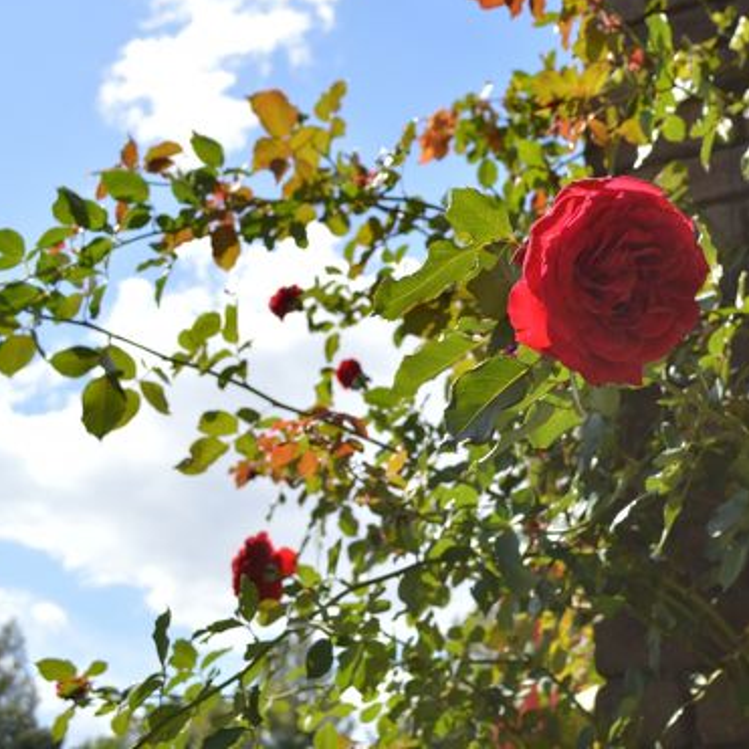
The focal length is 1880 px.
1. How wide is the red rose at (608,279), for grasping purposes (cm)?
about 9.3 cm
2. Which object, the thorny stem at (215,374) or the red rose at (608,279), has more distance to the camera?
the thorny stem
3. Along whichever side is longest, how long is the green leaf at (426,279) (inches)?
about 2.2 in
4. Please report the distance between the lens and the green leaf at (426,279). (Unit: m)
about 0.886 m
